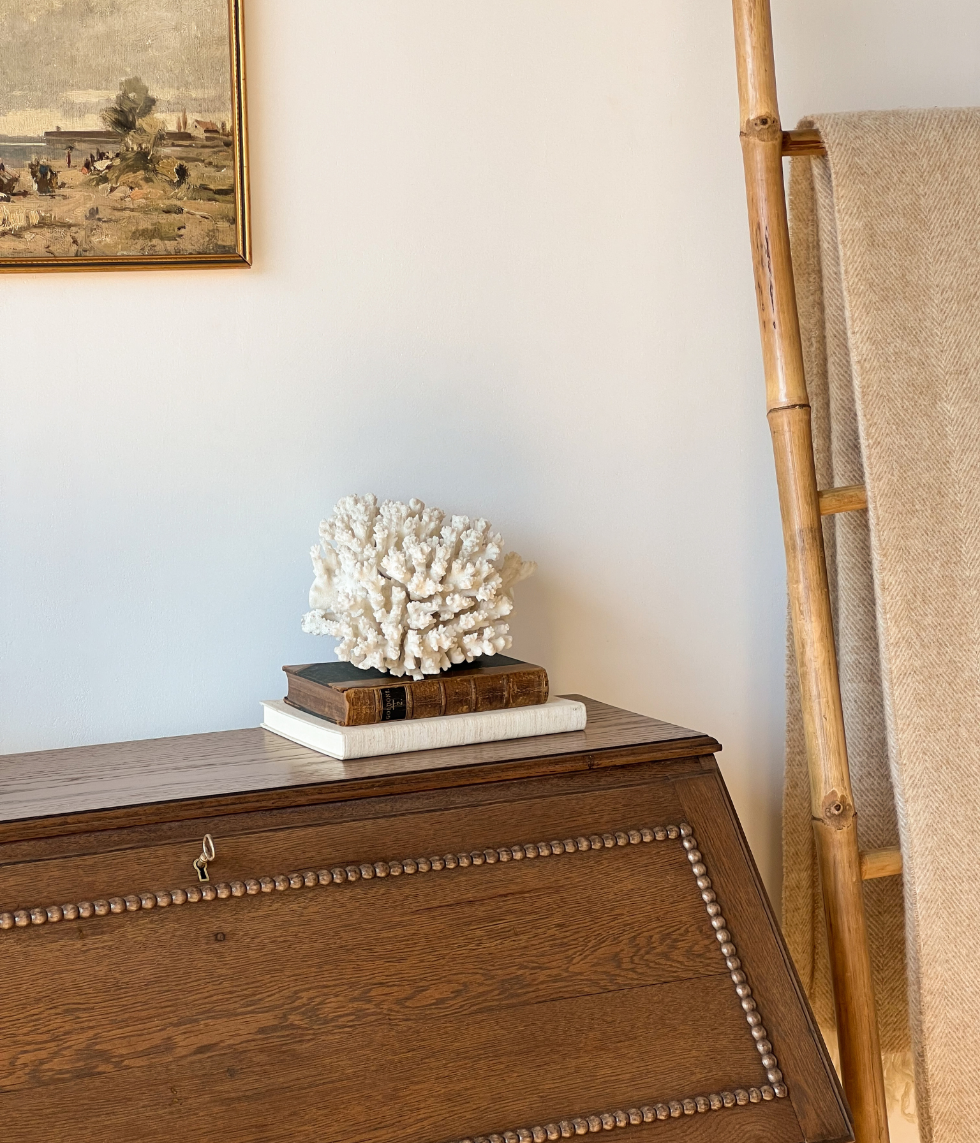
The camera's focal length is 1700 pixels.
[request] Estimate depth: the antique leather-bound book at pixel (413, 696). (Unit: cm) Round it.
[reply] 146 cm
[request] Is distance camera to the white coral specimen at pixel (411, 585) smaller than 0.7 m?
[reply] no
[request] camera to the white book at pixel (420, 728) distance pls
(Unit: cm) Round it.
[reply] 145 cm
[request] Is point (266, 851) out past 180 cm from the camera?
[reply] no
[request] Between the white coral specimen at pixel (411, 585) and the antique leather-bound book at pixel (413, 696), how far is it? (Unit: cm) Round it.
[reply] 10 cm
